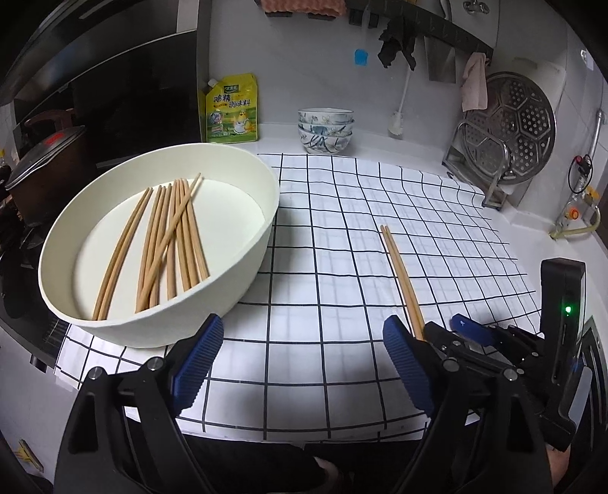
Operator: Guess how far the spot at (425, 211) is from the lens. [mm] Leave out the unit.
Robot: 368
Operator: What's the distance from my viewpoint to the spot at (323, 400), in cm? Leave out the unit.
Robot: 15.9
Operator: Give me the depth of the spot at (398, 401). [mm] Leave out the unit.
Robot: 160
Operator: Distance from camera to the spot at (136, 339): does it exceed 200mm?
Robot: Nope.
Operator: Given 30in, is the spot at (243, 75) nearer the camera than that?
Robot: Yep.
